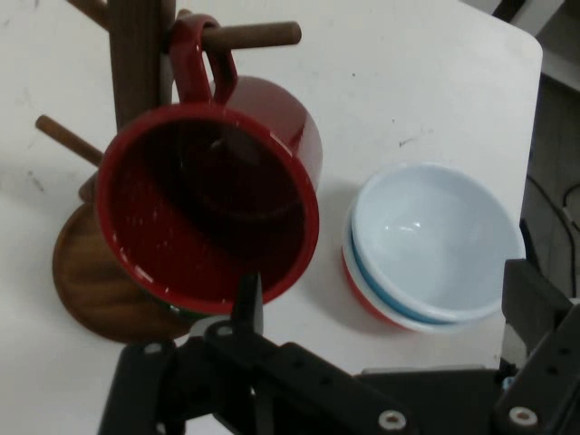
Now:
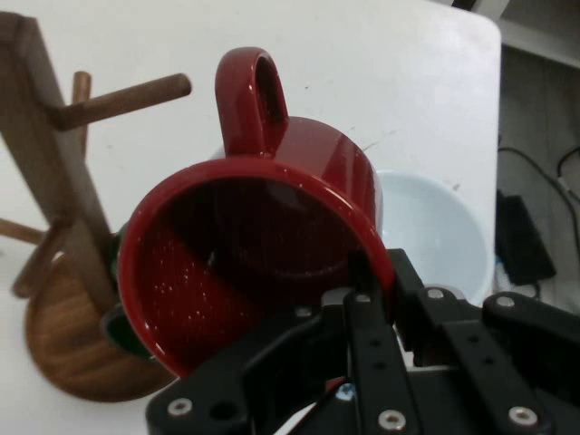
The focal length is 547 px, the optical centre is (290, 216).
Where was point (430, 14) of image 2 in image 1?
[478, 22]
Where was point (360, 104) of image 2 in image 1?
[401, 97]
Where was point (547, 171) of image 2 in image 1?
[554, 200]
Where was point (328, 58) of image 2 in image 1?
[375, 48]
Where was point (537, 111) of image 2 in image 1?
[552, 140]
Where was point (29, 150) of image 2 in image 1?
[131, 66]
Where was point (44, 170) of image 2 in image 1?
[139, 90]
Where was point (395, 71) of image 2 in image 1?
[439, 70]
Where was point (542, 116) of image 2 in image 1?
[556, 145]
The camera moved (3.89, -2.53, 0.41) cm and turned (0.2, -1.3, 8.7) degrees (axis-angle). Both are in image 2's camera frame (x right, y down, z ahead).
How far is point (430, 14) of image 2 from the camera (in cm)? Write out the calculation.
In image 1: (478, 22)
Lens distortion: small
Corrected for the turn = (478, 22) rotated by (-0.2, 1.3, -8.7) degrees = (460, -5)
Parallax in x = 460 − 430 = 30 px
Pixels from centre = 460 − 290 = 170 px
Depth = (focal length × move right − pixels from centre × move ahead) / parallax = (547 × 3.89 − 170 × 0.41) / 30 = (2127.83 − 69.7) / 30 = 2058.13 / 30 = 68.6 cm
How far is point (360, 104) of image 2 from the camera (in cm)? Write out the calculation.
In image 1: (401, 97)
Lens distortion: small
Corrected for the turn = (401, 97) rotated by (-0.2, 1.3, -8.7) degrees = (395, 82)
Parallax in x = 395 − 360 = 35 px
Pixels from centre = 395 − 290 = 105 px
Depth = (focal length × move right − pixels from centre × move ahead) / parallax = (547 × 3.89 − 105 × 0.41) / 35 = (2127.83 − 43.05) / 35 = 2084.78 / 35 = 59.6 cm
